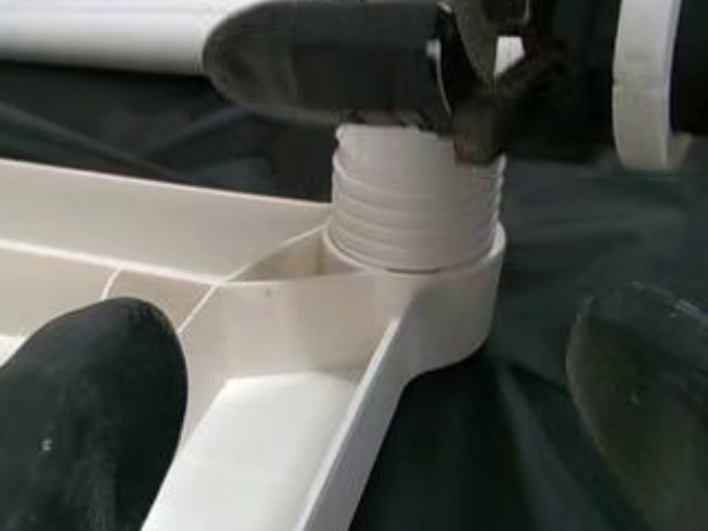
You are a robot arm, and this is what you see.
Input: Tell me the distance between the camera and the spot at pixel (682, 422).
A. 42 millimeters
B. 146 millimeters
C. 23 millimeters
D. 79 millimeters
Output: D.
Input: does the spot at pixel (407, 328) sit closer to the lens than the spot at pixel (42, 245) does
A. Yes
B. No
Output: A.
Input: Camera distance of the spot at pixel (486, 394)?
A. 532 millimeters
B. 271 millimeters
Output: B.
Input: how far is it the spot at pixel (636, 25) to the spot at pixel (151, 392)
A. 56 millimeters
B. 117 millimeters
Output: B.
Input: Measure how far the spot at pixel (42, 245) and the spot at pixel (407, 328) are from each other.
A. 14 millimeters
B. 129 millimeters
C. 30 millimeters
D. 62 millimeters
Output: B.
Input: Please tell me the depth of the spot at pixel (636, 25) as seen from the camera.
A. 80 millimeters
B. 19 millimeters
C. 39 millimeters
D. 163 millimeters
Output: D.
Input: How much distance separates the camera from the spot at pixel (138, 457)?
A. 229 millimeters
B. 83 millimeters
C. 138 millimeters
D. 380 millimeters
Output: B.
Input: Find the depth of the spot at pixel (151, 392).
A. 49 millimeters
B. 28 millimeters
C. 88 millimeters
Output: C.
